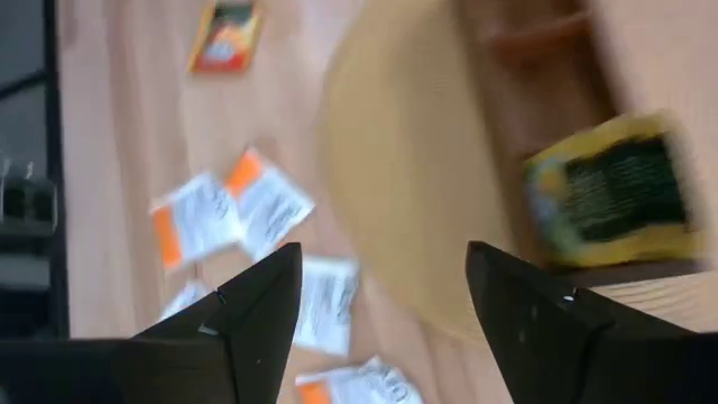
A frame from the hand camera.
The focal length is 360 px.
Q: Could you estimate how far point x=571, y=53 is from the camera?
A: About 10.2 in.
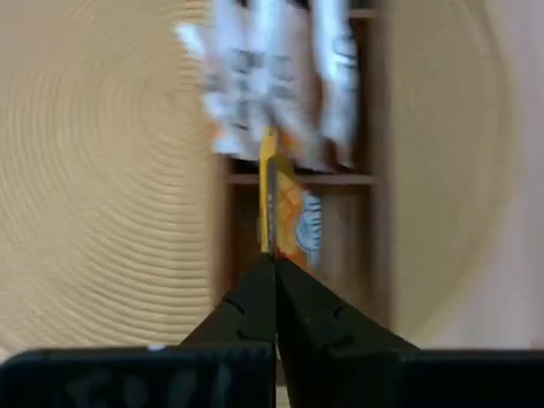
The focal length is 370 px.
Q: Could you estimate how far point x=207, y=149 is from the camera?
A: About 8.5 in.
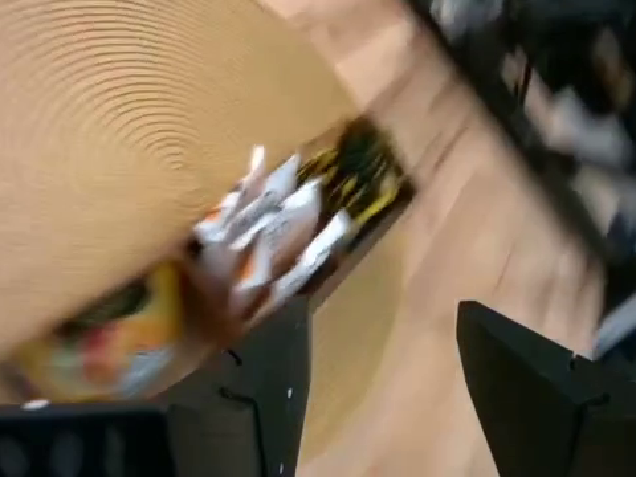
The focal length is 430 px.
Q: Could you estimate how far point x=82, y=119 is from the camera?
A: About 10.5 in.
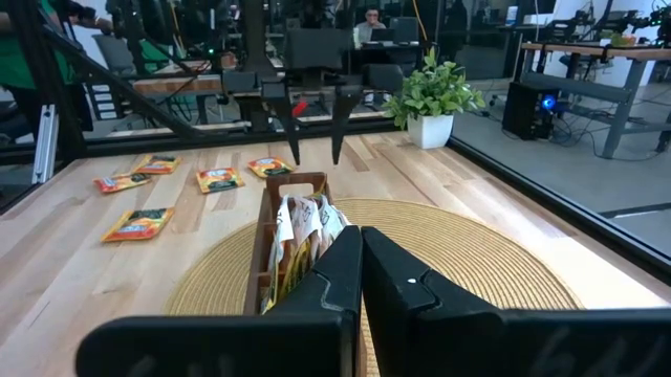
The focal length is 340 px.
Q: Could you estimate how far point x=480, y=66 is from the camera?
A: About 148.7 in.
